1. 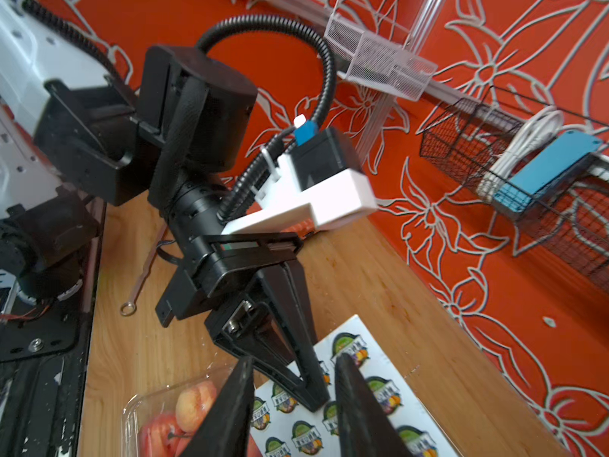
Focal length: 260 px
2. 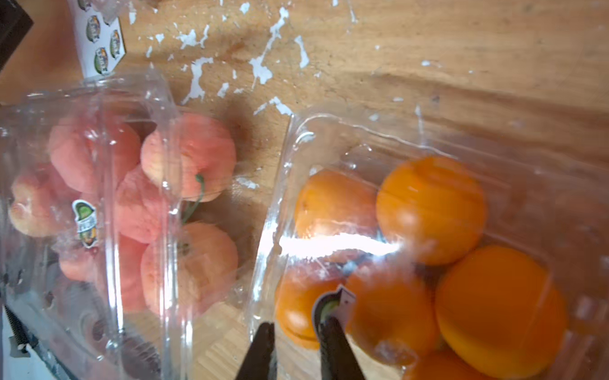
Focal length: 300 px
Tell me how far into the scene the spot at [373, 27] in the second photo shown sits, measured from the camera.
approximately 0.125 metres
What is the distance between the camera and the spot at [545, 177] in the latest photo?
approximately 0.100 metres
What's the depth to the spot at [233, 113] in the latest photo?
approximately 0.173 metres
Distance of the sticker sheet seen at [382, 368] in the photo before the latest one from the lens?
approximately 0.136 metres
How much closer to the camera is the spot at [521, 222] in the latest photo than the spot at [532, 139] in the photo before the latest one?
0.339 metres
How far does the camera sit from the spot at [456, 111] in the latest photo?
approximately 0.112 metres
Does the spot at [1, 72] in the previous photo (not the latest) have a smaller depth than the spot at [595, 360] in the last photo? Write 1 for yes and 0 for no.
0
